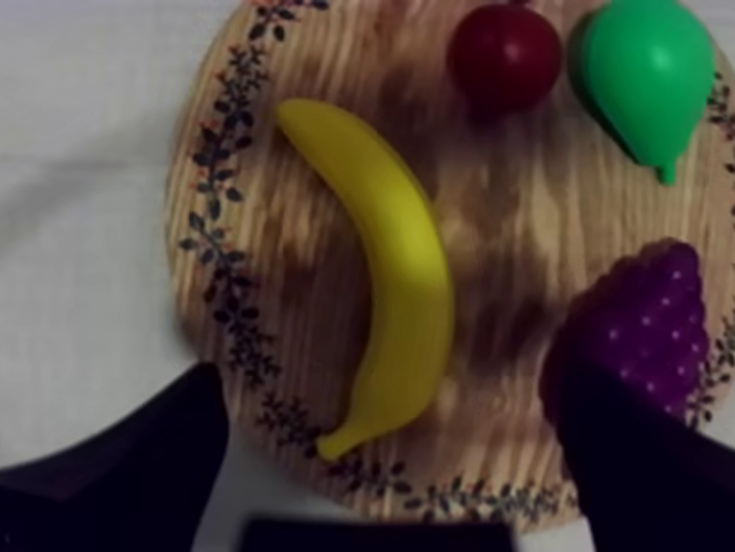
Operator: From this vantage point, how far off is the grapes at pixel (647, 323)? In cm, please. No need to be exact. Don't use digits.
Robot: Twenty-one centimetres
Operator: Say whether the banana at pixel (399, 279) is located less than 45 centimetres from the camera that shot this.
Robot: Yes
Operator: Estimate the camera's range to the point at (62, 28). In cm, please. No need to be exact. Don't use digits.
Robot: Twenty-two centimetres
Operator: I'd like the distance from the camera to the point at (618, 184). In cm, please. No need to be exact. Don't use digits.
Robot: Twenty-five centimetres
